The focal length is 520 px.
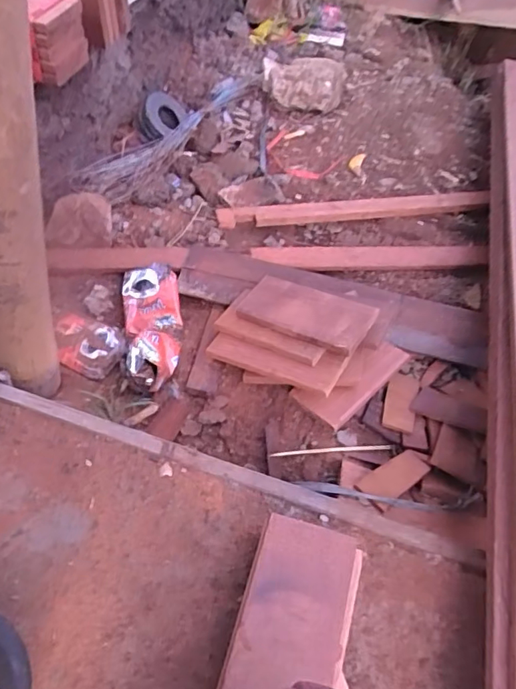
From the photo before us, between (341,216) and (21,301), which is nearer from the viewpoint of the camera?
(21,301)

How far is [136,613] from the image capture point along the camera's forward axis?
0.391 meters

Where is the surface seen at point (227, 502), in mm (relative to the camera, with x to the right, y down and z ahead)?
(-25, 132, 439)

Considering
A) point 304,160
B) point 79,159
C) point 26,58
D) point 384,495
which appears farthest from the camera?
point 304,160

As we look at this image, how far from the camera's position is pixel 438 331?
619 millimetres

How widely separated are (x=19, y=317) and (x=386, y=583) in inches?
14.52

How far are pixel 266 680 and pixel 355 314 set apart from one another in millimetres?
334

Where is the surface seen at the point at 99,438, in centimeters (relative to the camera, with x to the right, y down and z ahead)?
(-13.9, 8.3, 46.3)

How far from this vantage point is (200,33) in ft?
3.086

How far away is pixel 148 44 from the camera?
821mm

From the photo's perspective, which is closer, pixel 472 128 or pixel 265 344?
pixel 265 344

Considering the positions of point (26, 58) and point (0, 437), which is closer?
point (26, 58)

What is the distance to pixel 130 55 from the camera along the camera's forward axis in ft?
2.530

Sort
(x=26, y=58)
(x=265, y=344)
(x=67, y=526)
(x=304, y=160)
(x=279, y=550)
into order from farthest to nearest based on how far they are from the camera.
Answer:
(x=304, y=160), (x=265, y=344), (x=67, y=526), (x=279, y=550), (x=26, y=58)

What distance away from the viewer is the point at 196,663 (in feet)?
1.227

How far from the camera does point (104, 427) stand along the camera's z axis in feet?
1.531

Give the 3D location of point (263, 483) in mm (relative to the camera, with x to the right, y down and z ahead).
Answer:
(4, 119, 449)

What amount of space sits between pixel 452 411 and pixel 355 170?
0.428m

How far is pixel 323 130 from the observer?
89.5 cm

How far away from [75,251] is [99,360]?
0.160 metres

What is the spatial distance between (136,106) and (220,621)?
0.749 meters

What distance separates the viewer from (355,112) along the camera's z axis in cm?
92.0

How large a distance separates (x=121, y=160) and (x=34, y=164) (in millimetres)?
418
